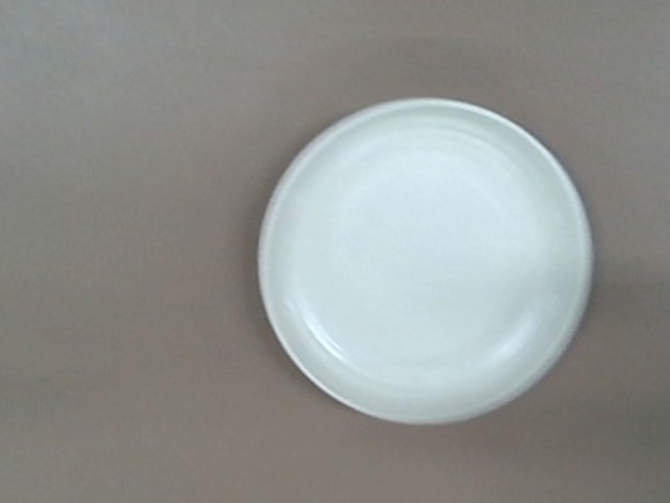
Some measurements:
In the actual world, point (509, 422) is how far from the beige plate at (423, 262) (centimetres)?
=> 12.5 cm
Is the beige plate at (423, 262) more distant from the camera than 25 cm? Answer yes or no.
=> Yes
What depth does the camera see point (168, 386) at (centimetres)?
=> 51.2 cm
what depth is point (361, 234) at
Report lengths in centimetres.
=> 48.4 cm
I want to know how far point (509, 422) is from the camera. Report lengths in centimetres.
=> 50.7 cm
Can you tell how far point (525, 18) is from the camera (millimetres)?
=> 467 mm
